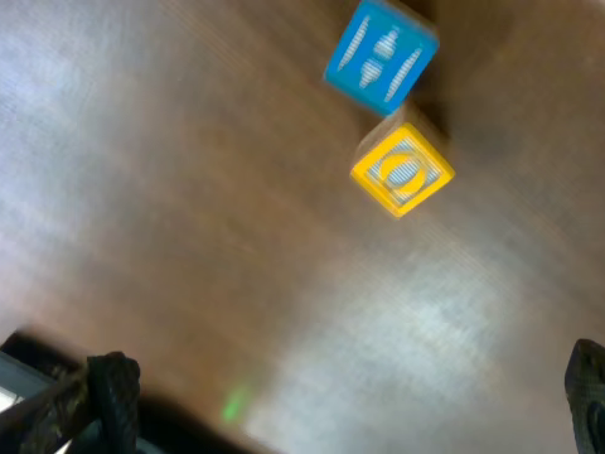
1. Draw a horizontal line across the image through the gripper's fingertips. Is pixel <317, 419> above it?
No.
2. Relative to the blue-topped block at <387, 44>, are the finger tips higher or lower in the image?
In the image, the finger tips appear lower than the blue-topped block at <387, 44>.
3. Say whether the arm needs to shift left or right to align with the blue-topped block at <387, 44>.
Right, that's it.
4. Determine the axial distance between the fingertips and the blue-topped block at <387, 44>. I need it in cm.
Roughly 8.3 cm ahead of the tips.
